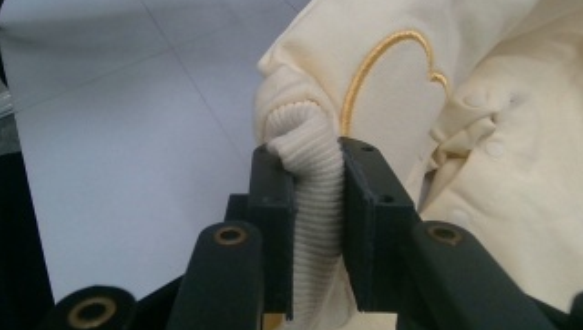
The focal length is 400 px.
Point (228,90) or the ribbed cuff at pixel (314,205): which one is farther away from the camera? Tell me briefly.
Point (228,90) is further.
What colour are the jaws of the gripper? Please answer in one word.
Black
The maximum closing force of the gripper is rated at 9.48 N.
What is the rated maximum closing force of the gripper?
The rated maximum closing force of the gripper is 9.48 N.
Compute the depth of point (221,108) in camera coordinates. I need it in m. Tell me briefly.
Its depth is about 0.238 meters.
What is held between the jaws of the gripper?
A ribbed fabric cuff
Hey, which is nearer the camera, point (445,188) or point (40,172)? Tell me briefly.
Point (445,188), I think.
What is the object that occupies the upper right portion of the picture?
It is a garment with an embroidered outline on it.
